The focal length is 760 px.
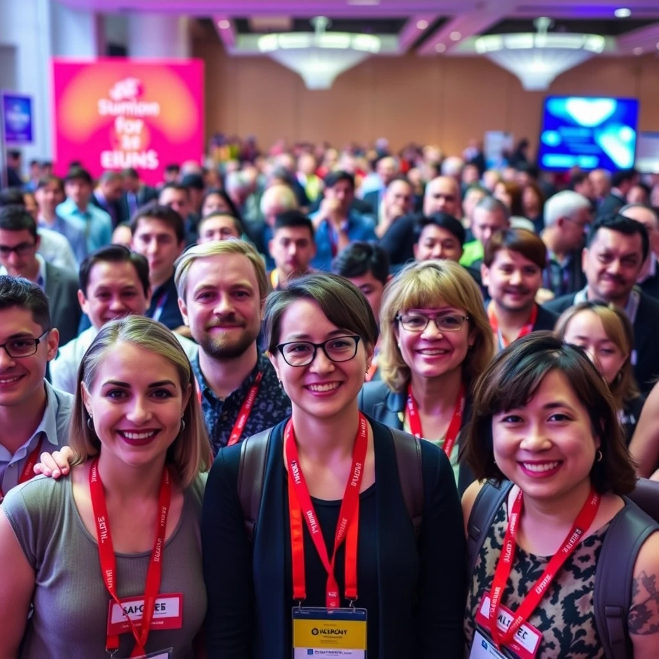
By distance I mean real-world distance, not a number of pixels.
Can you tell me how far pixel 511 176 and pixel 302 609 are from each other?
10157 mm

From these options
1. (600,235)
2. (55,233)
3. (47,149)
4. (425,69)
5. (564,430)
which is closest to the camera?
(564,430)

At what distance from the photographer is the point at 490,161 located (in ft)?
60.4

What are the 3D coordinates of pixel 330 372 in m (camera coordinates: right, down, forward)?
(0.00, 0.10, 1.80)

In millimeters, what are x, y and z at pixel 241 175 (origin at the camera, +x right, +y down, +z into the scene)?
(-1057, -1842, 9141)

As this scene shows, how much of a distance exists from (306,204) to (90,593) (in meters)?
8.19

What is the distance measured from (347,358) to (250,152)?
53.2 ft

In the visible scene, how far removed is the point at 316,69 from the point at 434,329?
13.9 metres

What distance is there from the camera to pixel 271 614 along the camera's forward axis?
1.79m

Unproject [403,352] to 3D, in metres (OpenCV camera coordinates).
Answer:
(0.25, 0.08, 2.58)

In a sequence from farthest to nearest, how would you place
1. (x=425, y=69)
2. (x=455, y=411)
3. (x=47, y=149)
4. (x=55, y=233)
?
(x=425, y=69) > (x=47, y=149) > (x=55, y=233) > (x=455, y=411)

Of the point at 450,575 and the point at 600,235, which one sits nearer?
the point at 450,575

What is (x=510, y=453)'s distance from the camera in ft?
5.85

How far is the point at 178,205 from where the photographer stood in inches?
254

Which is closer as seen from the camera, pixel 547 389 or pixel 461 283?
pixel 547 389

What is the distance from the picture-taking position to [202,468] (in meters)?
2.09

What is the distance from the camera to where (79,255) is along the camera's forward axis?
6824 mm

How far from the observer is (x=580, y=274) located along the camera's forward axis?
5.32m

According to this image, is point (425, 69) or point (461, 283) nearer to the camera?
point (461, 283)

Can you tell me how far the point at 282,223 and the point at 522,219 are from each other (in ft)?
8.34

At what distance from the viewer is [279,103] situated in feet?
76.1

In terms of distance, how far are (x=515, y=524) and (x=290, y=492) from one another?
0.55 m

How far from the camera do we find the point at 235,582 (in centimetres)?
183
